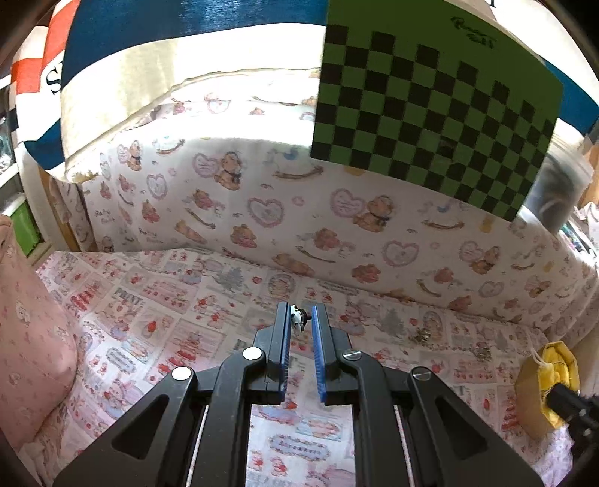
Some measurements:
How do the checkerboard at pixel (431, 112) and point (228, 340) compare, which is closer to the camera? checkerboard at pixel (431, 112)
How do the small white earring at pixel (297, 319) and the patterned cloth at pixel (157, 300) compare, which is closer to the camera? small white earring
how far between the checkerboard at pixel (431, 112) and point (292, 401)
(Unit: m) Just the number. 0.215
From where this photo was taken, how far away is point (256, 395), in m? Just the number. 0.066
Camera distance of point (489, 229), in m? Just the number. 0.153
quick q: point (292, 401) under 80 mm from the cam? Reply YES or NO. NO
